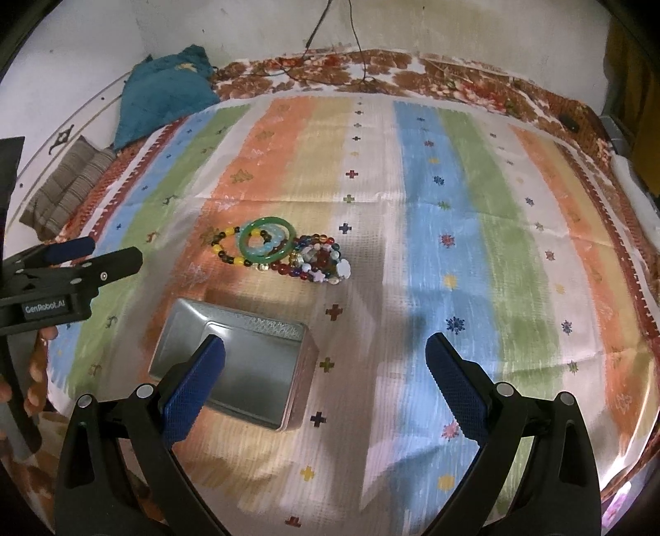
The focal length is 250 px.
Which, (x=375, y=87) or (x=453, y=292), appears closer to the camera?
(x=453, y=292)

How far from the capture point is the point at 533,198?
34.6 cm

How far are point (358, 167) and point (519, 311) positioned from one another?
0.327 metres

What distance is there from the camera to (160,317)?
273 millimetres

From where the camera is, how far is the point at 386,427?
0.645 ft

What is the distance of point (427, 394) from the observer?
0.213m

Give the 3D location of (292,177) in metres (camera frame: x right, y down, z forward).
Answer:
(-0.061, -0.152, 0.397)

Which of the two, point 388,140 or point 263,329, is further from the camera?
point 388,140

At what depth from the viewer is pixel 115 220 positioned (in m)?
0.401

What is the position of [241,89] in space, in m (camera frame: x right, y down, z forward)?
(-0.294, -0.599, 0.650)

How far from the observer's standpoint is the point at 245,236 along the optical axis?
0.333 m

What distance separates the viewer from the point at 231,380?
240 mm

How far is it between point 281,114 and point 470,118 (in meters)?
0.480

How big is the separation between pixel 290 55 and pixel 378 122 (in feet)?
2.003

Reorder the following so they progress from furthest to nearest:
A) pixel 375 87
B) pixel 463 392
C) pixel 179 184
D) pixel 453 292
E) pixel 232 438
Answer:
pixel 375 87, pixel 179 184, pixel 453 292, pixel 232 438, pixel 463 392

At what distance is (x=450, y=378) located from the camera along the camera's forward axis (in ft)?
0.283

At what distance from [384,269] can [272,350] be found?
0.156 meters

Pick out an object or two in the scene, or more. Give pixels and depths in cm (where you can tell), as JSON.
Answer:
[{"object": "green bangle", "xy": [267, 240]}, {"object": "dark-and-yellow bead bracelet", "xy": [225, 250]}, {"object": "open metal tin", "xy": [235, 361], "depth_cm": 25.0}]
